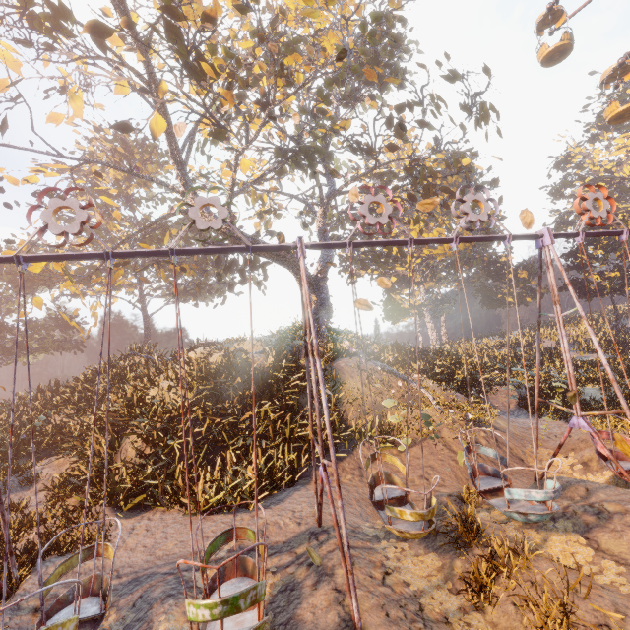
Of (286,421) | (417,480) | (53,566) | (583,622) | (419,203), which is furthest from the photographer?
(286,421)

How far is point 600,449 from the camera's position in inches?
315

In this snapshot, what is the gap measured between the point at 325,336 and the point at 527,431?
36.4ft

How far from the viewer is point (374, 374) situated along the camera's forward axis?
1473 cm

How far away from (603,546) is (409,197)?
23738 mm

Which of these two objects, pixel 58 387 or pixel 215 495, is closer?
pixel 215 495

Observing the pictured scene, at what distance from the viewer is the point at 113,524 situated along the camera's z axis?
8211 millimetres

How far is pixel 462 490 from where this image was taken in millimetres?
8930

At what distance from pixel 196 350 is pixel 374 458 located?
12326 mm

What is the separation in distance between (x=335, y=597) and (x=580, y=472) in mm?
9088

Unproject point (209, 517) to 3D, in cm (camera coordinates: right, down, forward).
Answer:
(-272, 520, 809)

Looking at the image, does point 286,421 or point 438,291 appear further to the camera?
point 438,291

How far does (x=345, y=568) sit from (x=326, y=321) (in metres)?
17.1

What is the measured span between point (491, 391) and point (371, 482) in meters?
14.0

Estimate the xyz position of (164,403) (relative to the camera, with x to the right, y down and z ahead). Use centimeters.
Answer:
(-569, 334, 1194)

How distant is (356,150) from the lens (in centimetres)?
1970

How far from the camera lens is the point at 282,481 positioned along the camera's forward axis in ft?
31.0

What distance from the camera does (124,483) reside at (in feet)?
30.2

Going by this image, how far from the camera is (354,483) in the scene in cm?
973

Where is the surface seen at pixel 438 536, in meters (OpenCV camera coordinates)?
(2.66, 4.78, 6.79)

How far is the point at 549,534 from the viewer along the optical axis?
21.2 feet

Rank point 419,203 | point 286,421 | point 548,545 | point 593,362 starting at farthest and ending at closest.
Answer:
1. point 593,362
2. point 286,421
3. point 548,545
4. point 419,203
